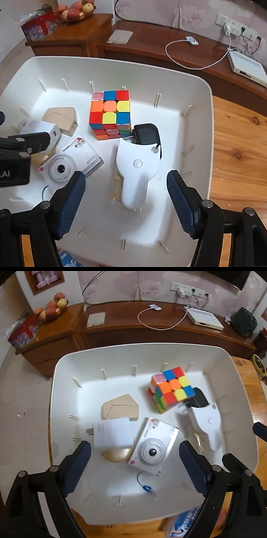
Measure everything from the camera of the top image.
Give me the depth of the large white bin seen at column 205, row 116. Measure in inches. 7 in
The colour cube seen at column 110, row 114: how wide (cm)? 5 cm
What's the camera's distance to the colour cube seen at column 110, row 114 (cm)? 20 cm
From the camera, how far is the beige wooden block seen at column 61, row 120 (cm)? 23 cm
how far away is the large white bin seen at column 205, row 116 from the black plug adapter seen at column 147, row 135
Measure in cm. 8 cm
